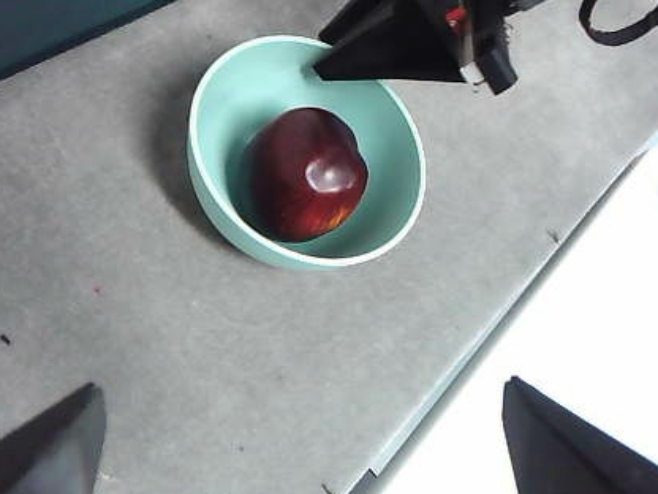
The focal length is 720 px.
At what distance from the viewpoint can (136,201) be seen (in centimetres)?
34.9

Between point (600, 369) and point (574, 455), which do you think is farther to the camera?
point (600, 369)

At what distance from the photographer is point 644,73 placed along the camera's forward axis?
558mm

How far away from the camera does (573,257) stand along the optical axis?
0.455 meters

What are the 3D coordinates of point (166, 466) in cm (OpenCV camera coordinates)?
(-7.0, 9.5, 31.2)

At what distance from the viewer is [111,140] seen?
0.355m

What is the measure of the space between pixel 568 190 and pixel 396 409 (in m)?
0.203

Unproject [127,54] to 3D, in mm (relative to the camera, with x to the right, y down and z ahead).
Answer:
(-107, -102, 376)

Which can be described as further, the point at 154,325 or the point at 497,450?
the point at 497,450

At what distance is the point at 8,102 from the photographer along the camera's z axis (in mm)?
339

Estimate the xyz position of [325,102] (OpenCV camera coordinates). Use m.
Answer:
(-0.002, -0.078, 0.382)

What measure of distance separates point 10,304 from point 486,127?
1.001 ft

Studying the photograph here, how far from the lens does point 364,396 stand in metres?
0.363

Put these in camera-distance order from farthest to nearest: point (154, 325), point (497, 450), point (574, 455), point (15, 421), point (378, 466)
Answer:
point (497, 450) → point (378, 466) → point (154, 325) → point (15, 421) → point (574, 455)

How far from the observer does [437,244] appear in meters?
0.416

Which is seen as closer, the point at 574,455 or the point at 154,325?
the point at 574,455

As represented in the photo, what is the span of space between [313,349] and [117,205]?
12.0cm

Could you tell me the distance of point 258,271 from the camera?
1.192ft

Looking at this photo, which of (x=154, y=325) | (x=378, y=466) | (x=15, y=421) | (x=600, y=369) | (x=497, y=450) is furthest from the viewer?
(x=600, y=369)

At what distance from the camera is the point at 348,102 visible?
37.8 cm

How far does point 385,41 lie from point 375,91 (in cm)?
3.6

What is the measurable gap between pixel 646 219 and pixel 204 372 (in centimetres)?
32.6

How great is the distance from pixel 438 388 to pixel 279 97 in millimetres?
176
